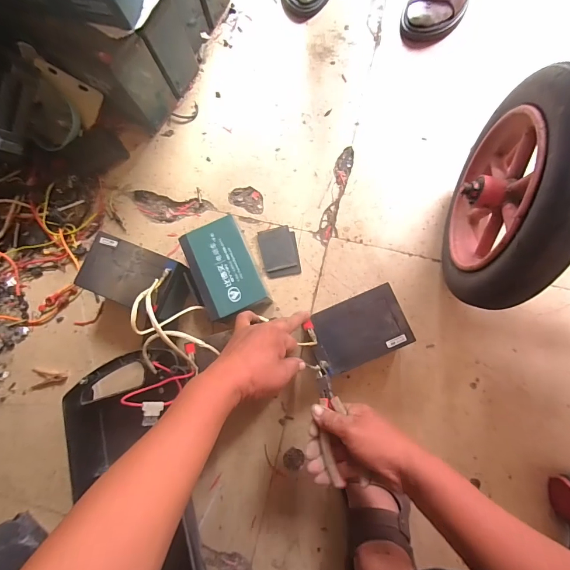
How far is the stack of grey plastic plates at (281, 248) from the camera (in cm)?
62.2
